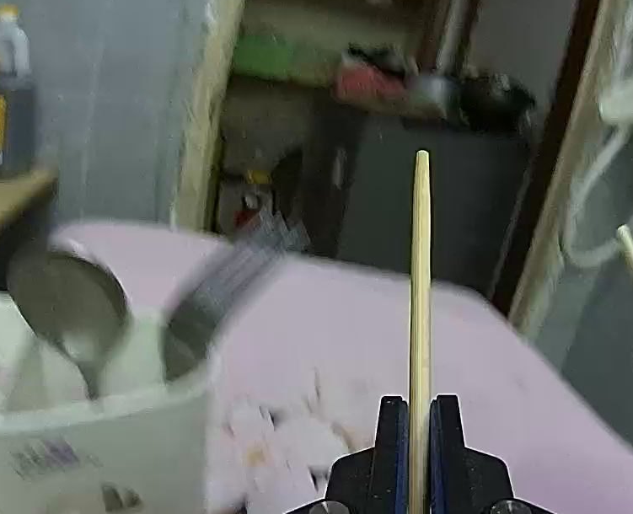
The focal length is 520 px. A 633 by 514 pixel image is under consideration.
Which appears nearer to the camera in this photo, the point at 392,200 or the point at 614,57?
the point at 614,57

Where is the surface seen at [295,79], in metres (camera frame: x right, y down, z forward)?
(-0.100, -0.697, 1.965)

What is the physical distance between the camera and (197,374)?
14.6 centimetres

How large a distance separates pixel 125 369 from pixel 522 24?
1.64m

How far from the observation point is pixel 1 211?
569mm

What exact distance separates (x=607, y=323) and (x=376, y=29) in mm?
1578

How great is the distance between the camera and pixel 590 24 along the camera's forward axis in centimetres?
87.2

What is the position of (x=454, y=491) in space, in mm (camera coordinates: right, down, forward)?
(22, 39, 78)

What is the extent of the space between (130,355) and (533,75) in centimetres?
147.6

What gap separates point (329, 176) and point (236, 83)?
2.769 feet

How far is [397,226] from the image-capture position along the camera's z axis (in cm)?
130.7

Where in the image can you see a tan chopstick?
[420, 302]

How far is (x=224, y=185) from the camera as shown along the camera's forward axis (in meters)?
1.99

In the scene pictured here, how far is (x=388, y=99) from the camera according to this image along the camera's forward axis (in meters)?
1.50

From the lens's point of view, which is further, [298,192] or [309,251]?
[298,192]

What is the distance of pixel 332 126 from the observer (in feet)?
4.66

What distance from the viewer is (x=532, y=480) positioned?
0.29m

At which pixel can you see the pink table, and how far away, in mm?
(578,437), 335 mm

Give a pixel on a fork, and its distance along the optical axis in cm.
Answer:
(216, 294), 16.7 cm

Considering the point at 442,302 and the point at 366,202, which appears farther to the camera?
the point at 366,202
